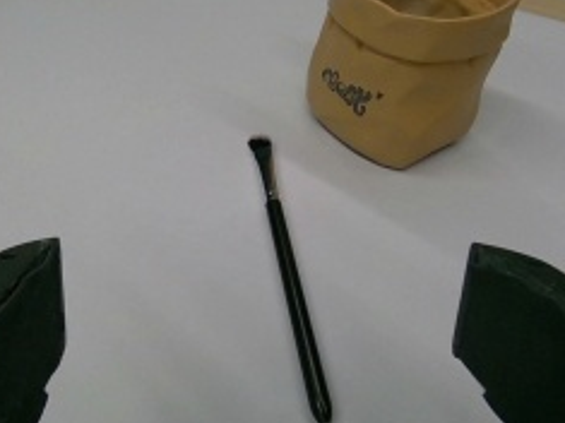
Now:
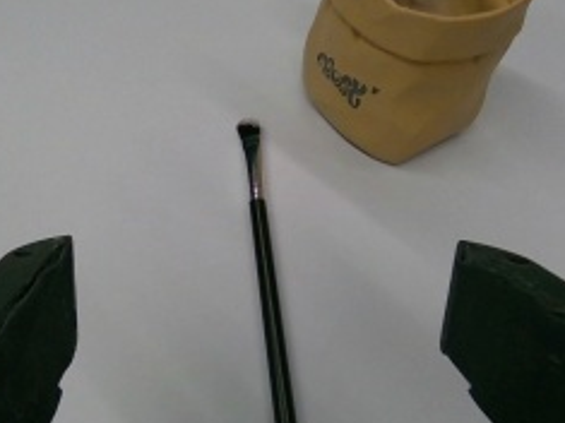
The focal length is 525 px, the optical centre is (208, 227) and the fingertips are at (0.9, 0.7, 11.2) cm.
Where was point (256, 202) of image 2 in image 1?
[272, 203]
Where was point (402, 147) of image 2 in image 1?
[407, 151]
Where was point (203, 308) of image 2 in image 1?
[226, 301]
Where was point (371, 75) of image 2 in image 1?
[375, 82]
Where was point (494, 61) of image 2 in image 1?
[486, 65]
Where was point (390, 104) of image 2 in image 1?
[394, 108]
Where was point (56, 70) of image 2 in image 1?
[72, 98]
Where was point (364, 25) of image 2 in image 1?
[367, 34]
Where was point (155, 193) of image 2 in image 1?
[172, 200]
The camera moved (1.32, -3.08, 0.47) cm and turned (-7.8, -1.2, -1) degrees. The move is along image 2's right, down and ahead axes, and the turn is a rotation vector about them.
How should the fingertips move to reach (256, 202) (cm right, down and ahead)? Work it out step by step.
Same point in image 1: (272, 203)
Lens distortion: small
Corrected for the turn = (272, 203) rotated by (7.8, 1.2, 1) degrees = (285, 132)
Disparity in y = 132 - 202 = -70 px
Pixels from centre = 132 - 227 = -95 px
Depth = (focal length × move down - pixels from centre × move ahead) / disparity = (525 × (-3.08) - (-95) × 0.47) / (-70) = (-1617 - (-44.65)) / (-70) = -1572.35 / (-70) = 22.5 cm
Right of the camera = (x - centre x) × depth / focal length = (256 - 208) × 22.5 / 525 = 2.1 cm
Down from the camera = (y - centre y) × depth / focal length = (202 - 227) × 22.5 / 525 = -1.1 cm
From the fingertips = (right, down, depth) - fingertips = (2.1, -1.1, 22.5) - (0.9, 0.7, 11.2) = (1.2, -1.8, 11.3) cm
Would the fingertips close on that exact spot? no
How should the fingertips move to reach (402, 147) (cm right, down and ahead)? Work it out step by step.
Same point in image 1: (407, 151)
Lens distortion: small
Corrected for the turn = (407, 151) rotated by (7.8, 1.2, 1) degrees = (428, 79)
Disparity in y = 79 - 147 = -68 px
Pixels from centre = 79 - 227 = -148 px
Depth = (focal length × move down - pixels from centre × move ahead) / disparity = (525 × (-3.08) - (-148) × 0.47) / (-68) = (-1617 - (-69.56)) / (-68) = -1547.44 / (-68) = 22.8 cm
Right of the camera = (x - centre x) × depth / focal length = (402 - 208) × 22.8 / 525 = 8.4 cm
Down from the camera = (y - centre y) × depth / focal length = (147 - 227) × 22.8 / 525 = -3.5 cm
From the fingertips = (right, down, depth) - fingertips = (8.4, -3.5, 22.8) - (0.9, 0.7, 11.2) = (7.5, -4.2, 11.6) cm
Would the fingertips close on that exact spot? no
